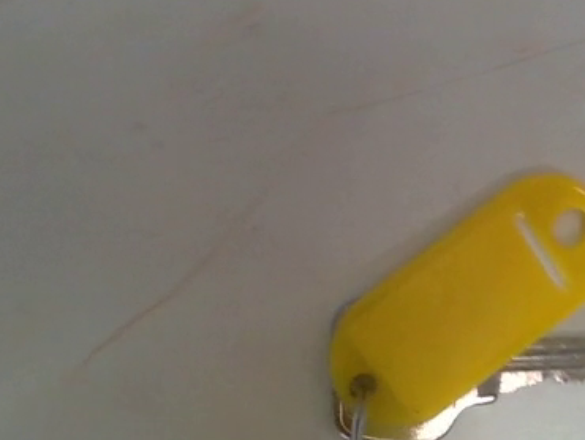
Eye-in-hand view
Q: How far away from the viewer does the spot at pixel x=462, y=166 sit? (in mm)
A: It's about 90 mm away.
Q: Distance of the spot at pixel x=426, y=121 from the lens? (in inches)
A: It's roughly 3.5 in from the lens.
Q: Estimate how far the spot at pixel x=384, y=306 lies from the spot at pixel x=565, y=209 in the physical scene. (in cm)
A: About 3.1 cm, straight-line.
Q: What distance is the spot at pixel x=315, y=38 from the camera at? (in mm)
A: About 86 mm from the camera.
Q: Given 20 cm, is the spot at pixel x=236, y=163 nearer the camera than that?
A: Yes
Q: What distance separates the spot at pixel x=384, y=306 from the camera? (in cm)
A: 9.0 cm or so.
